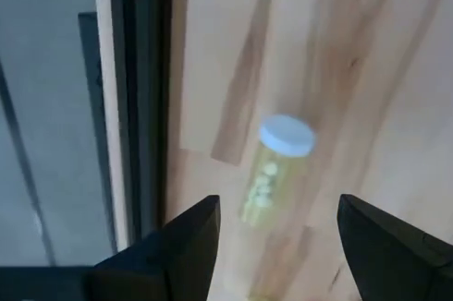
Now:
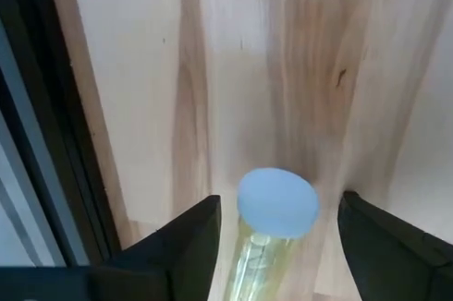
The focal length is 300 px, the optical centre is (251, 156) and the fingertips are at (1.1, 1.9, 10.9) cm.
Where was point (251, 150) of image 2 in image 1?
[284, 100]
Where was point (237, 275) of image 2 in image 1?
[248, 198]
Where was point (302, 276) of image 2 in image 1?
[298, 212]
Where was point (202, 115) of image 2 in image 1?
[254, 75]
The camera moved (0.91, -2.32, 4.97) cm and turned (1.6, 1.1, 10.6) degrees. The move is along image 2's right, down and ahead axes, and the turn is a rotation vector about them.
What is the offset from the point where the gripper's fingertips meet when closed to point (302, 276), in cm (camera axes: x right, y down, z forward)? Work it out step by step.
Match in image 1: (298, 212)
Lens distortion: small
Corrected for the turn = (298, 212) rotated by (-1.6, -1.1, -10.6) degrees = (303, 211)
Shift in y = 211 - 276 = -65 px
Pixels from centre = 211 - 156 = 55 px
Depth = (focal length · move down - pixels from centre · move ahead) / shift = (300 · (-2.32) - 55 · 4.97) / (-65) = (-696 - 273.35) / (-65) = -969.35 / (-65) = 14.9 cm
Right of the camera = (x - centre x) · depth / focal length = (302 - 251) · 14.9 / 300 = 2.5 cm
Down from the camera = (y - centre y) · depth / focal length = (276 - 156) · 14.9 / 300 = 6.0 cm
Offset = (right, down, depth) - fingertips = (2.5, 6.0, 14.9) - (1.1, 1.9, 10.9) = (1.4, 4.1, 4.0) cm
Would closing now pinch that exact spot? no
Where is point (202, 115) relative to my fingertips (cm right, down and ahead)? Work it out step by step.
Match in image 1: (254, 75)
Lens distortion: small
Corrected for the turn = (254, 75) rotated by (-1.6, -1.1, -10.6) degrees = (234, 85)
Shift in x = 234 - 202 = 32 px
Pixels from centre = 234 - 251 = -17 px
Depth = (focal length · move right - pixels from centre · move ahead) / shift = (300 · 0.91 - (-17) · 4.97) / 32 = (273 - (-84.49)) / 32 = 357.49 / 32 = 11.2 cm
Right of the camera = (x - centre x) · depth / focal length = (202 - 251) · 11.2 / 300 = -1.8 cm
Down from the camera = (y - centre y) · depth / focal length = (115 - 156) · 11.2 / 300 = -1.5 cm
Offset = (right, down, depth) - fingertips = (-1.8, -1.5, 11.2) - (1.1, 1.9, 10.9) = (-2.9, -3.4, 0.3) cm
Would closing now pinch that exact spot? no
